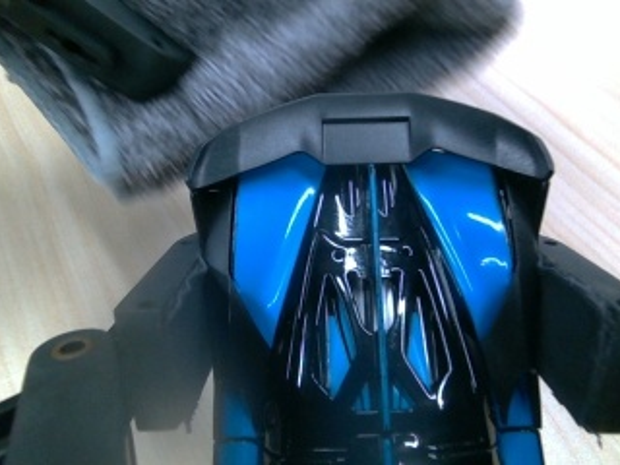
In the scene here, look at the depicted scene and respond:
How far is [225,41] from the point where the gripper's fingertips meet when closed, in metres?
0.069

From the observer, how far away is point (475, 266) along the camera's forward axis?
0.231ft

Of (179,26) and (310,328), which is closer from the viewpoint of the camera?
(310,328)

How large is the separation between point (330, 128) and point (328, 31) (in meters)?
0.057

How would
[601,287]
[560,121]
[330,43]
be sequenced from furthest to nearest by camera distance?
[560,121]
[330,43]
[601,287]

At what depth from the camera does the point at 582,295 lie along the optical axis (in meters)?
0.063

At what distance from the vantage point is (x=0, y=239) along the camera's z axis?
7.74 inches

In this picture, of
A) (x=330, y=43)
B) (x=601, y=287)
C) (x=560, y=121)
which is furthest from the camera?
(x=560, y=121)

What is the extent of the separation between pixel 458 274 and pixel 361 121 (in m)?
0.031

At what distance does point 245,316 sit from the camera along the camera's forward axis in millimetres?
70

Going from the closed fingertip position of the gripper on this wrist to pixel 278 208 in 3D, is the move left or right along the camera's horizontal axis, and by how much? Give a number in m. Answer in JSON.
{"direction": "left", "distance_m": 0.018}

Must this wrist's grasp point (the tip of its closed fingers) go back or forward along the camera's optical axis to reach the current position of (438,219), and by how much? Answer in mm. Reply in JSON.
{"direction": "back", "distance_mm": 40}

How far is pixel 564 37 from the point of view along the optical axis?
229mm

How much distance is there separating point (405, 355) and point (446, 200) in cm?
2.7

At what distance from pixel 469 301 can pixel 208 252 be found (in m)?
0.045

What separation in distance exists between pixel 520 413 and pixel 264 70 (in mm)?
100

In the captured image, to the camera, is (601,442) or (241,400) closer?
(241,400)

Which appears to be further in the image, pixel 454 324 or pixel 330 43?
pixel 330 43

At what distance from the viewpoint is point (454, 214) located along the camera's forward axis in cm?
7.1

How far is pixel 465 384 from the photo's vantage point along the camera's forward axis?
69 mm

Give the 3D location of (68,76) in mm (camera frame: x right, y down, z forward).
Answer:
(-67, -44, 119)

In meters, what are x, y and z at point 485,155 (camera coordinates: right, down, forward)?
(0.030, -0.013, 0.070)

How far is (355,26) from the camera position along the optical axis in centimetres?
11.6

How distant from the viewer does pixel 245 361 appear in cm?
7.0

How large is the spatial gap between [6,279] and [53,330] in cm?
3.6

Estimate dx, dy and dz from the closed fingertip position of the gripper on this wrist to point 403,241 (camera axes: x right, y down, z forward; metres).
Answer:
(0.003, -0.005, -0.039)

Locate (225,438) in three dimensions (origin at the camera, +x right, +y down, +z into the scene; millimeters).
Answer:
(-14, 34, 69)
